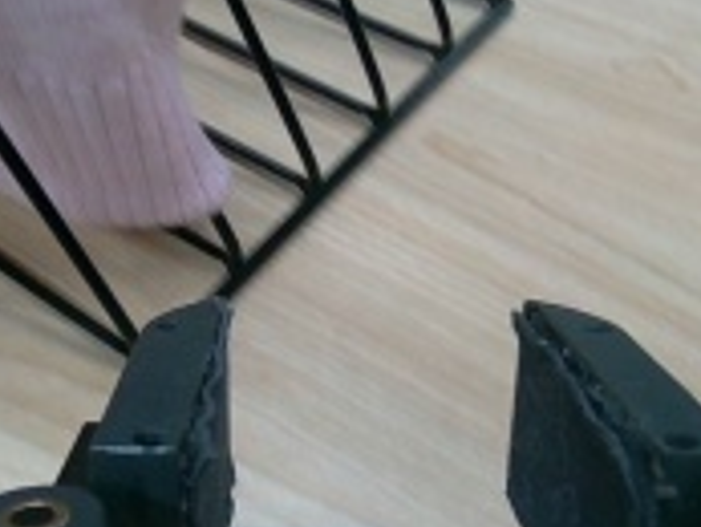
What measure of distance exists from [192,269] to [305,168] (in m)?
0.039

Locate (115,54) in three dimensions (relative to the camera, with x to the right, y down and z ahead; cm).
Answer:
(-4.5, -4.0, 16.7)

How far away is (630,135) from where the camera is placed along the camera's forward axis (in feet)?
0.791

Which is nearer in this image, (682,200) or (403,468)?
(403,468)

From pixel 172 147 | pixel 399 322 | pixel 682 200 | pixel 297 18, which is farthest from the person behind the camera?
pixel 297 18

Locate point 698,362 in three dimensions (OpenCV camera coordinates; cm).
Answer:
(7.7, 2.2, 19.8)

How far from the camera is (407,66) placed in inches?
10.08

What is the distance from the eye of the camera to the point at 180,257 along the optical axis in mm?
213

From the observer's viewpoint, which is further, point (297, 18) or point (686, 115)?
point (297, 18)

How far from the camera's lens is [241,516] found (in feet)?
0.572

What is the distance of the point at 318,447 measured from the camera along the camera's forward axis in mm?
184

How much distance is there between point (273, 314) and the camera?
0.670 feet

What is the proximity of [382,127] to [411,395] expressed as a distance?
0.264ft

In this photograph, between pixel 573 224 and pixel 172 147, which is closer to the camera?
pixel 172 147

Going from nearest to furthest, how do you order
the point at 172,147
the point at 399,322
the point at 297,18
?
the point at 172,147
the point at 399,322
the point at 297,18

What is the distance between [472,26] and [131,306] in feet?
0.439

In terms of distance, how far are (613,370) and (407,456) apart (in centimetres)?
10.9

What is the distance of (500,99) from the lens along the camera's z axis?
0.818ft

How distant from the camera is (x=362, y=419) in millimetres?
188

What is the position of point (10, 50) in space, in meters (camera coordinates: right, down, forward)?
(-0.064, -0.040, 0.165)

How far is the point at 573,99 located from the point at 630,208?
4.1 cm

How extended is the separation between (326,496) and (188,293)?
6.0cm

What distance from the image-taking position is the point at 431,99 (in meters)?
0.249
